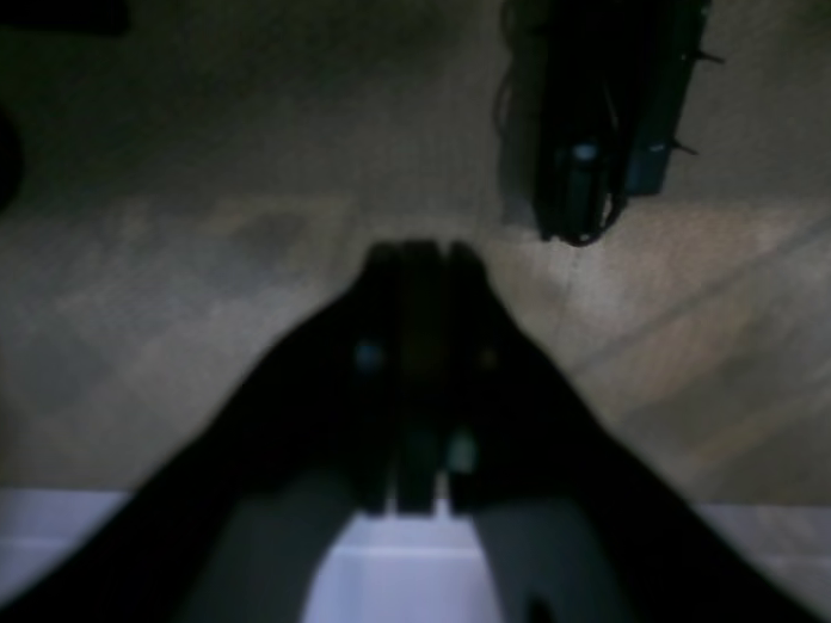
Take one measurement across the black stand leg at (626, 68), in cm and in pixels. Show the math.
Real size ≈ 12.3 cm
Edge pixels: (547, 60), (690, 76)
Size in the image = √((690 − 547)² + (76 − 60)²) = 144 px
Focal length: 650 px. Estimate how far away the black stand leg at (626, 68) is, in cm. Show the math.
Depth = focal length × real size / size in the image = 650 × 12.3 / 144 = 55.5 cm
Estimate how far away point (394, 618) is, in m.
1.00
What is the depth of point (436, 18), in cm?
58.4
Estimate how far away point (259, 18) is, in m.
0.59
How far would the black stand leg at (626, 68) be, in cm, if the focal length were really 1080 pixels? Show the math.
Depth = focal length × real size / size in the image = 1080 × 12.3 / 144 = 92.2 cm
